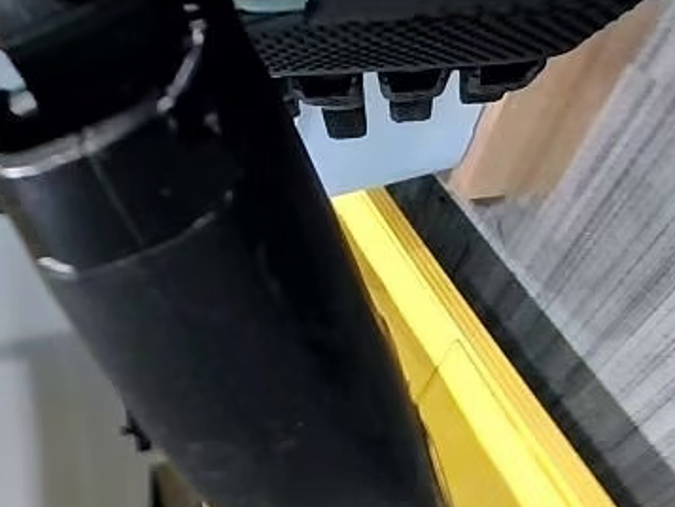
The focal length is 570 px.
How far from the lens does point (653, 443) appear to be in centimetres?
84.3

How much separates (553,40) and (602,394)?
0.980 metres

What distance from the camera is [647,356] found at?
0.833 metres

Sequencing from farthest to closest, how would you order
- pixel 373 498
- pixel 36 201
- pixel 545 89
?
pixel 545 89 → pixel 373 498 → pixel 36 201

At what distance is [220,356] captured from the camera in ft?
0.220

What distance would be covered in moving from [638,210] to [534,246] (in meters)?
0.224

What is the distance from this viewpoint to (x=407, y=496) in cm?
8.9

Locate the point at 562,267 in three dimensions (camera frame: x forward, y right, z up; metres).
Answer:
(0.969, 0.387, -0.024)

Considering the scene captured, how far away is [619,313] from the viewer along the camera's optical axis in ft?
2.857

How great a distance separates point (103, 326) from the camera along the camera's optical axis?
64 millimetres

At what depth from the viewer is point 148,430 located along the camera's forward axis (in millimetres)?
75

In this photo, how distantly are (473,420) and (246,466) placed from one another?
859 millimetres

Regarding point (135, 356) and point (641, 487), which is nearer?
point (135, 356)

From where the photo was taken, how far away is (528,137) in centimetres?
78.2

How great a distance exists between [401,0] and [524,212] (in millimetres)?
881

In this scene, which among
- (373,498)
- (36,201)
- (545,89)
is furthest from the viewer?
(545,89)

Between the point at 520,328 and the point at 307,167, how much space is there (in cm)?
108.9

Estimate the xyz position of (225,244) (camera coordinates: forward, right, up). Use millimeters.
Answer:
(61, -12, 1)

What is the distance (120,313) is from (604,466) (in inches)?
41.39

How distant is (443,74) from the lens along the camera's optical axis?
105mm

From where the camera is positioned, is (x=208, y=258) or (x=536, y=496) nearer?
(x=208, y=258)

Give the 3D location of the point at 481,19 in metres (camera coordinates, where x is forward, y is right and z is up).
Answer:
(0.063, 0.016, 0.026)

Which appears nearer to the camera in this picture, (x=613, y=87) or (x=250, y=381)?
(x=250, y=381)
